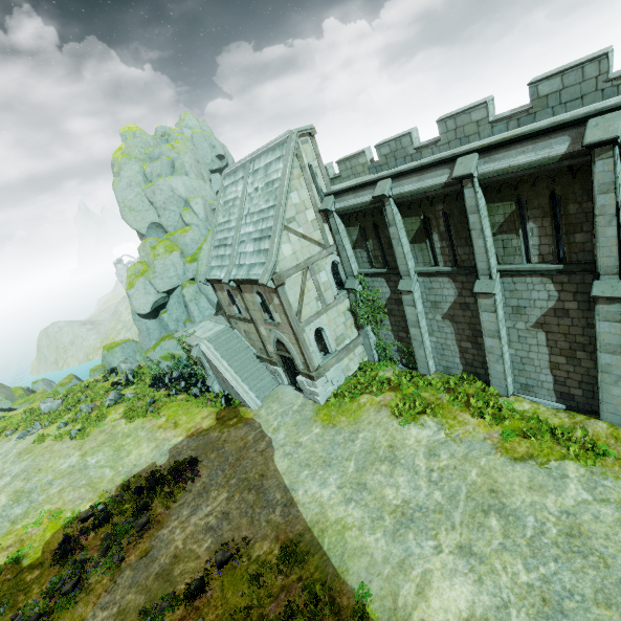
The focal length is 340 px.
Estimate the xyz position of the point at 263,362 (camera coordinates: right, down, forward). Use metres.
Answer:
(-3.12, 3.46, 22.50)

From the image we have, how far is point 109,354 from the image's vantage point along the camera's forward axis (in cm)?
3238

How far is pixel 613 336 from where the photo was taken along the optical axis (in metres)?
10.3

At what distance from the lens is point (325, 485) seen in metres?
13.7

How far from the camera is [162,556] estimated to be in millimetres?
13492

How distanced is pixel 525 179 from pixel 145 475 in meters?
22.0

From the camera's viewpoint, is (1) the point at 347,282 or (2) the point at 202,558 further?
(1) the point at 347,282

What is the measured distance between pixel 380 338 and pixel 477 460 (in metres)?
8.48

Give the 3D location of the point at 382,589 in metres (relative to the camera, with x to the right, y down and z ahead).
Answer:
(2.09, 7.99, 9.82)

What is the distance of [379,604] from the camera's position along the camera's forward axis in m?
9.52

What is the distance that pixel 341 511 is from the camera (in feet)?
40.8

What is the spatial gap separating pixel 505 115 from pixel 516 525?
47.5 feet

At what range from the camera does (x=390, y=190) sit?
1411 centimetres

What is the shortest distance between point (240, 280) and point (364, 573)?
13.8 meters

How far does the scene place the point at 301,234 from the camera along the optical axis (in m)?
17.0

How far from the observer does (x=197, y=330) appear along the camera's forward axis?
26102 millimetres

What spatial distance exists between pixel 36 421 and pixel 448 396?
29785 mm

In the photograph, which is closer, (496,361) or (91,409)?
(496,361)

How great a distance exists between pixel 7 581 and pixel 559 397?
24.0 metres

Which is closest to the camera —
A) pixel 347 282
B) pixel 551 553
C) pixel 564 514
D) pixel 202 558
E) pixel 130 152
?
pixel 551 553

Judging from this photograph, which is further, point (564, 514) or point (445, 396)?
point (445, 396)

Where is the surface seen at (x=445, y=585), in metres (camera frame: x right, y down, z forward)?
(3.62, 7.35, 9.09)

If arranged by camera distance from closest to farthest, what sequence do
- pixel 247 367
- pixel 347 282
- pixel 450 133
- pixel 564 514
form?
pixel 564 514 → pixel 450 133 → pixel 347 282 → pixel 247 367
